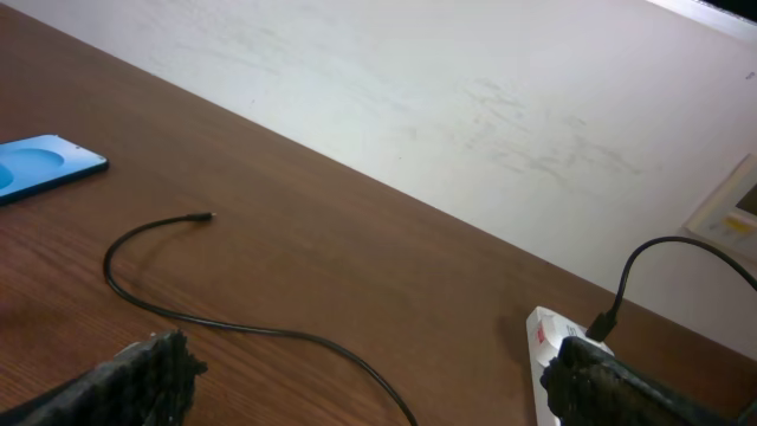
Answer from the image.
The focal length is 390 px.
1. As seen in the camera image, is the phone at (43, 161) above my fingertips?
Yes.
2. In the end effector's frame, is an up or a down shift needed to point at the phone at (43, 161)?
Go down.
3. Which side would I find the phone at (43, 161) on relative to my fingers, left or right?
My answer: left.
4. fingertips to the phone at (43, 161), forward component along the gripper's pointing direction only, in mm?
277 mm ahead.
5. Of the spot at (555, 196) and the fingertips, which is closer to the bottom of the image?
The fingertips are nearer the bottom of the image than the spot at (555, 196).
